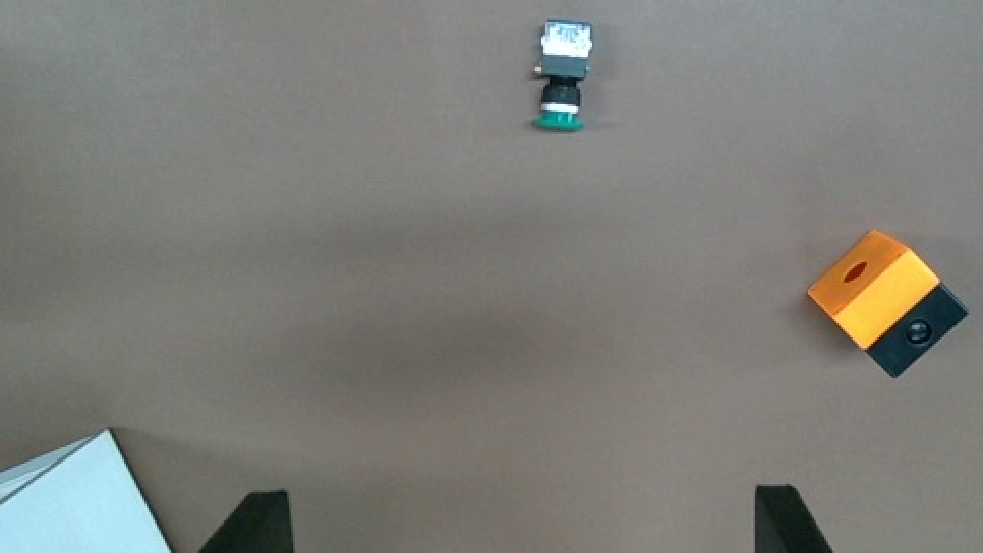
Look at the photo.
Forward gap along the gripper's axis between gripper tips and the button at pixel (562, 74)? 42.6cm
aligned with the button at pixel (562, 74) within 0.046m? no
